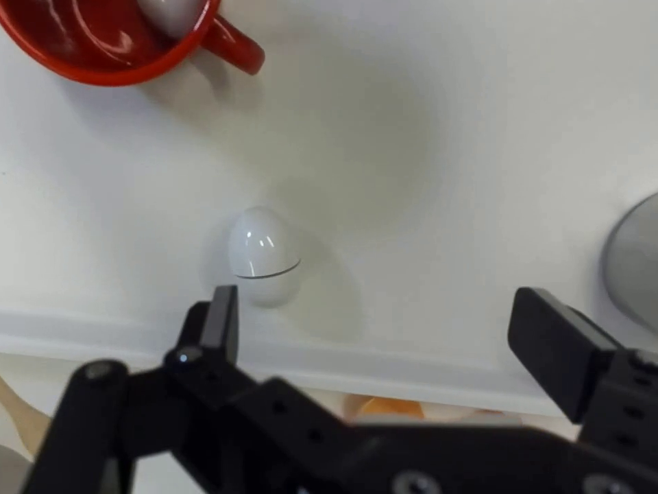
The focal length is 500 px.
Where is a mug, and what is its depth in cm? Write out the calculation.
Pixel: (105, 76)
Opposite edges: (15, 43), (256, 43)
Size in the image = 256 − 15 = 241 px
True size ≈ 9.4 cm
Depth = focal length × true size ÷ size in the image = 500 × 9.4 ÷ 241 = 19.5 cm
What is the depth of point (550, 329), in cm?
13.9
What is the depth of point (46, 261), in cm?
29.7
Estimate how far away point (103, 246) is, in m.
0.29
